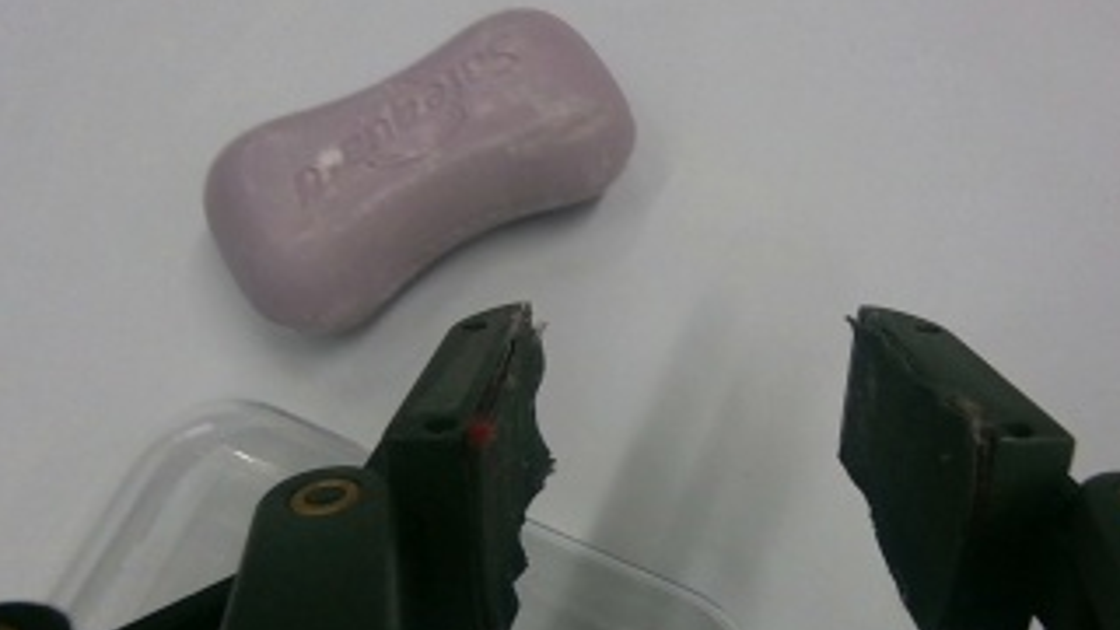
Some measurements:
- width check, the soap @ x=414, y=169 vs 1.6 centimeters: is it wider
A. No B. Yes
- B
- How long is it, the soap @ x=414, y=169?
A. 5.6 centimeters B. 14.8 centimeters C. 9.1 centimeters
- C
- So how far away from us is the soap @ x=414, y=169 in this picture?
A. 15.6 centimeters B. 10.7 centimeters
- A
